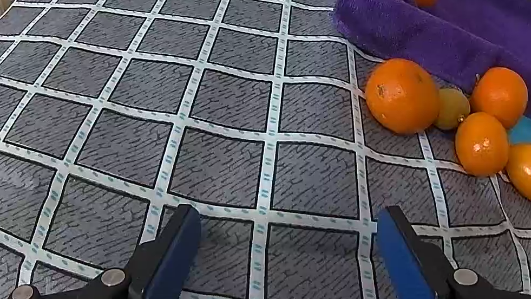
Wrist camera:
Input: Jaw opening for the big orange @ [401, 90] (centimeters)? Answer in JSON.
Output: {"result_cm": 4.0}
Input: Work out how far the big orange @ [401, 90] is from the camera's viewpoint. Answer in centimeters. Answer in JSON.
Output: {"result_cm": 15.6}
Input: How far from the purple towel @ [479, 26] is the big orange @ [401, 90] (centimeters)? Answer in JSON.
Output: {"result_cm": 20.0}
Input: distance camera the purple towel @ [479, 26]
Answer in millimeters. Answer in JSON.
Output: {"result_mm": 281}
